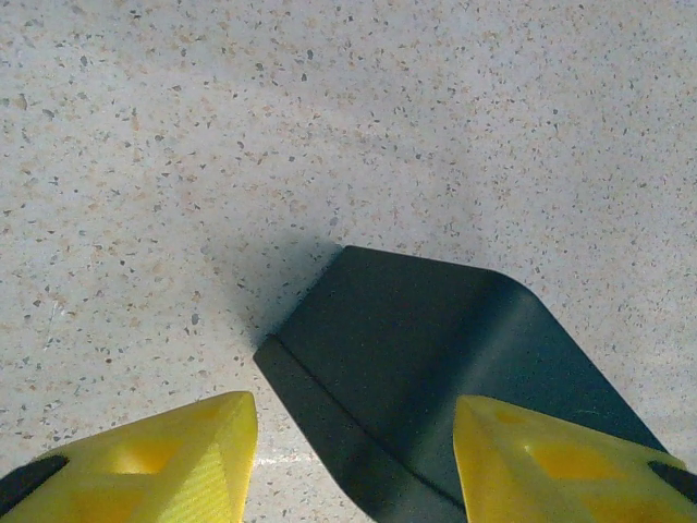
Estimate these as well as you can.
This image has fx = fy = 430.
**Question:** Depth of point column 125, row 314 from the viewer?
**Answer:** around 19.2 centimetres

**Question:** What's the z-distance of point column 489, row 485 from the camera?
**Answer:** around 7.1 centimetres

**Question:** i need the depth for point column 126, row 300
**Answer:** around 19.2 centimetres

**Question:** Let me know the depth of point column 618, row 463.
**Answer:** around 6.2 centimetres

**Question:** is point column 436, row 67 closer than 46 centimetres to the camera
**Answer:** yes

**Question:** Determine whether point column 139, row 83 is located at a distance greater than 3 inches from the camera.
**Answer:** yes

